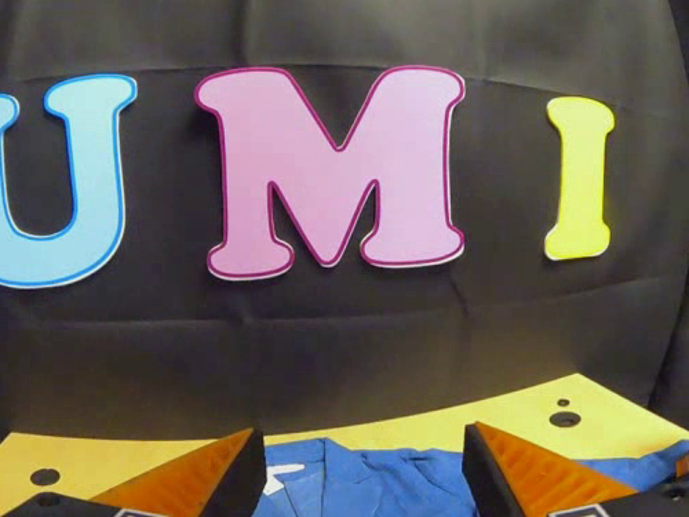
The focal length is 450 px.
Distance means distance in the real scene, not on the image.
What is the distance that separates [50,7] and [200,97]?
28.0cm

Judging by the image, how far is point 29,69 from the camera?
41.6 centimetres

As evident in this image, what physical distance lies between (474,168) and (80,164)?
52.3 cm

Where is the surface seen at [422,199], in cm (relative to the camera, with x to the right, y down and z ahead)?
(10.2, -8.8, 56.8)

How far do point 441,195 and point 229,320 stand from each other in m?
0.34

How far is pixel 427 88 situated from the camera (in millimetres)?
525

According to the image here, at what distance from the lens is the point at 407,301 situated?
0.61m

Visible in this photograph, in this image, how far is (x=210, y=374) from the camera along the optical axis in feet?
1.97

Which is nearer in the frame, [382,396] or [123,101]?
[123,101]

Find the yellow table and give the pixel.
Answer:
(58, 458)

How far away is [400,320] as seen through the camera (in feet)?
2.02

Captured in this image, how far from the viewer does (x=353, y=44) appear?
0.50 m

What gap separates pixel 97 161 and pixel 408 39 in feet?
1.44

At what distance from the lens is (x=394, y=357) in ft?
2.09

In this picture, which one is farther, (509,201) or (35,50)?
(509,201)

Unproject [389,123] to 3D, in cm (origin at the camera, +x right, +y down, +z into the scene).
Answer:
(5.6, -19.4, 53.2)

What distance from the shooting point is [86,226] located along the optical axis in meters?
0.49
